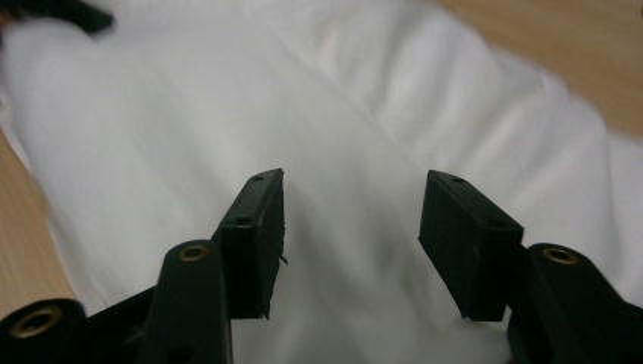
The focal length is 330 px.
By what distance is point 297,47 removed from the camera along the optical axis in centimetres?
26.6

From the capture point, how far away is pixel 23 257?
16.3 cm

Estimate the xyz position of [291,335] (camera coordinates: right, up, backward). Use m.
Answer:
(-0.013, -0.067, -0.142)

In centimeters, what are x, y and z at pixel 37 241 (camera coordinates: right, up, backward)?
(-14.5, -3.1, -16.7)

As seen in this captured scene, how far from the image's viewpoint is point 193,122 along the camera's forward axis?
21.9 centimetres

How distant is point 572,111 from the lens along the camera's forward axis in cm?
21.4

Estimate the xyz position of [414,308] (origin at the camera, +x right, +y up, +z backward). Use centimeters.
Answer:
(4.2, -5.6, -14.6)

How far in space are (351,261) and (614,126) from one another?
19.1 centimetres

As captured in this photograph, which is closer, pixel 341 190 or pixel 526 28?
pixel 341 190

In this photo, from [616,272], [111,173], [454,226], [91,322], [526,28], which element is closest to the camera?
[91,322]

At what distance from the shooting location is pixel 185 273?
64 mm

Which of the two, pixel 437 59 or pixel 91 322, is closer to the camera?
pixel 91 322

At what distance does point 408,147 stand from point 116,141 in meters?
0.184

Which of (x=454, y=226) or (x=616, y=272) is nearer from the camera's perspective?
(x=454, y=226)

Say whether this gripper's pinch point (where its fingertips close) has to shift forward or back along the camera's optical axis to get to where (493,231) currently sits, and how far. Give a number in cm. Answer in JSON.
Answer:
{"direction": "back", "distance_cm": 4.0}

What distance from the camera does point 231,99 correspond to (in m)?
0.231

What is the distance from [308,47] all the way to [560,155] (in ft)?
0.627

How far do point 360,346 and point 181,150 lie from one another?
151 mm

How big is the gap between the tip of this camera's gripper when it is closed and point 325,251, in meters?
0.058

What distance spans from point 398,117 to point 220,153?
0.115 m

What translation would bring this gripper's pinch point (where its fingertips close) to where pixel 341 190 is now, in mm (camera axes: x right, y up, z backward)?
(3, 2, -71)

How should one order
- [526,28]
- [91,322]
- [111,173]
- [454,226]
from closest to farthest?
[91,322], [454,226], [111,173], [526,28]

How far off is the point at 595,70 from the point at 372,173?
19.3 centimetres

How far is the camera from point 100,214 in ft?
0.592

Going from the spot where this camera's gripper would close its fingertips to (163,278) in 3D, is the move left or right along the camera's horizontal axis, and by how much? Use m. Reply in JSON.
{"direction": "left", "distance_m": 0.039}

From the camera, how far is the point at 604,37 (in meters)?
0.263

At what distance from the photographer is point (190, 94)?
235 millimetres
